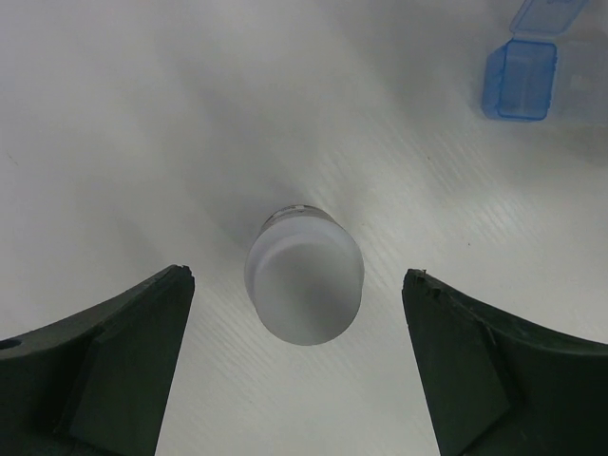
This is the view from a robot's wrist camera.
What is the depth value of the surface at 43,182 (inches)? No need to be exact.
=> 8
Depth reading at the surface at 122,282 (inches)? No need to be exact.
=> 8
depth check: the surface at 185,97 beyond the surface at 373,389?
=> no
What's the distance to the surface at 101,266 from the camera position (inches)? No need to be exact.
=> 8
how far away is the surface at 311,24 from the surface at 122,282
Report lengths in inches. No need to be exact.
=> 7
What is the direct line distance between the surface at 373,389 and the surface at 529,241 (inches)? No need to be exact.
=> 5
